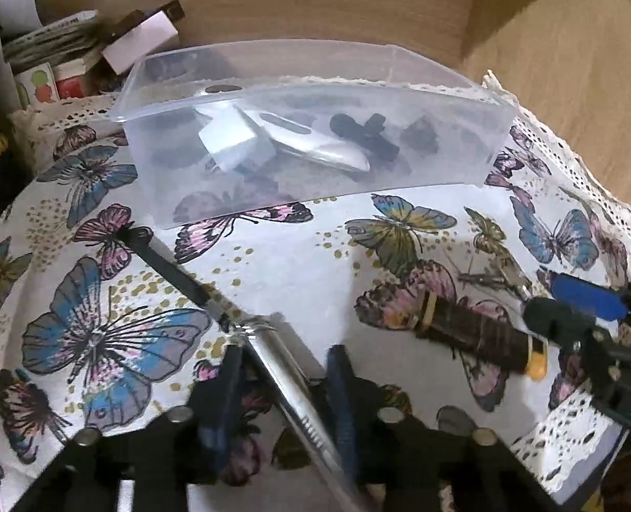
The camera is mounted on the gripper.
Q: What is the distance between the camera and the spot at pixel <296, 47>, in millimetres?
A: It's about 247mm away.
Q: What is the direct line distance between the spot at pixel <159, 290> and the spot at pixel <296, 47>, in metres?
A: It comes to 0.245m.
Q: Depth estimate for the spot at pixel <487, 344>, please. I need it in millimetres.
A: 126mm from the camera.
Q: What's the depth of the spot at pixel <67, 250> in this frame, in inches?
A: 5.6in.
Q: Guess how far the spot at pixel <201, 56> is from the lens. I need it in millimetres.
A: The depth is 221mm.
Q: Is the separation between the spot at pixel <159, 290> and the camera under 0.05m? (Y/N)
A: N
